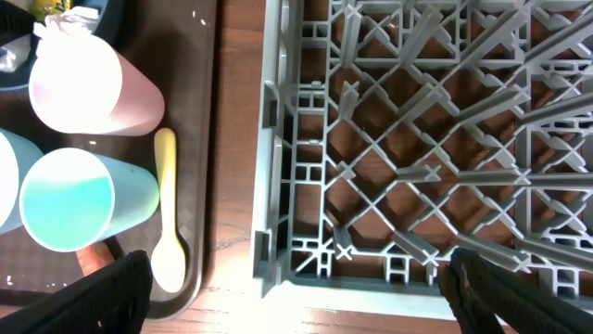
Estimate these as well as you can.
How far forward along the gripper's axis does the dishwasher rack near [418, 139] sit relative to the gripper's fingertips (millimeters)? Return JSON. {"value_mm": 191}
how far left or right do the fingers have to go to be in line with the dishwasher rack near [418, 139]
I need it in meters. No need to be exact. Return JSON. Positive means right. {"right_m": 0.11}
